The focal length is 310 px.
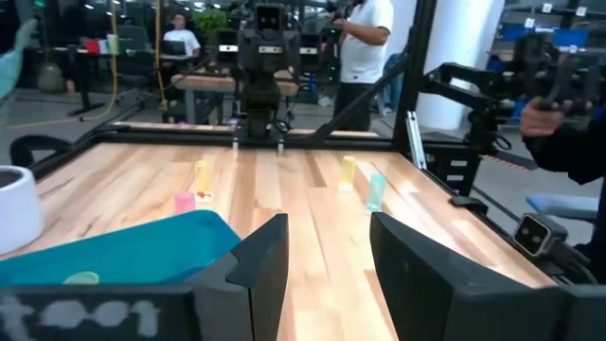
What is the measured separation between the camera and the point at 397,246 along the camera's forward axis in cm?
8.2

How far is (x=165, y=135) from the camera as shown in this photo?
2.430 ft

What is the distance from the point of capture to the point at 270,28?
0.545 m

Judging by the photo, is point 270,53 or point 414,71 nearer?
point 270,53

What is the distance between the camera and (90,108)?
3.534 m

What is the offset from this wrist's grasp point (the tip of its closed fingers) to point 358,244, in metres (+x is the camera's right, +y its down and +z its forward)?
(0.060, 0.075, 0.299)

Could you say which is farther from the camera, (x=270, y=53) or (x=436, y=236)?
(x=270, y=53)

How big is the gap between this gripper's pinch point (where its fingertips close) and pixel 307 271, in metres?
0.258

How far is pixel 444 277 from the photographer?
0.205 feet

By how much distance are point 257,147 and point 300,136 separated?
11.6cm

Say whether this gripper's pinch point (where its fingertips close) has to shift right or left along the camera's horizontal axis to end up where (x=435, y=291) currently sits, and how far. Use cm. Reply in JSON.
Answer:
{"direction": "right", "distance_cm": 1.7}

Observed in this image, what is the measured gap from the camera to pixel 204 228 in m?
0.335

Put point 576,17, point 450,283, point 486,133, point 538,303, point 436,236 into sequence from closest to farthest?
point 538,303, point 450,283, point 436,236, point 486,133, point 576,17

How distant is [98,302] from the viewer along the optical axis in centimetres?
3.5

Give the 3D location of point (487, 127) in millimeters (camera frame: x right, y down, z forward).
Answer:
(498, -129, 836)

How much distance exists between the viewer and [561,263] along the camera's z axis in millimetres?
385

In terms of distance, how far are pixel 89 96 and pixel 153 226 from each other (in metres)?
4.257

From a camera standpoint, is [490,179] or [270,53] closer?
[270,53]

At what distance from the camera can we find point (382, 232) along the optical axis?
0.093m

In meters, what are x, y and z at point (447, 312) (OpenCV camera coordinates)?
(0.028, 0.027, 0.060)

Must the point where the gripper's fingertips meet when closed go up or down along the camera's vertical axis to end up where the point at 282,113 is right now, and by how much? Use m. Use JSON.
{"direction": "up", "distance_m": 0.178}

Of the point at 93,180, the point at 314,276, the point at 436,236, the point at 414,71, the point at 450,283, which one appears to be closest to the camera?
the point at 450,283

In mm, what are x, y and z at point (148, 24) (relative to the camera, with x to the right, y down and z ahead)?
(-1774, -1693, 3421)

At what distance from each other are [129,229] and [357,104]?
2.069 ft

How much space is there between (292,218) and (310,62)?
289 millimetres

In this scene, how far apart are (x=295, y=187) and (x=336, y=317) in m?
0.292

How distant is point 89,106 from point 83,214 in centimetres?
394.0
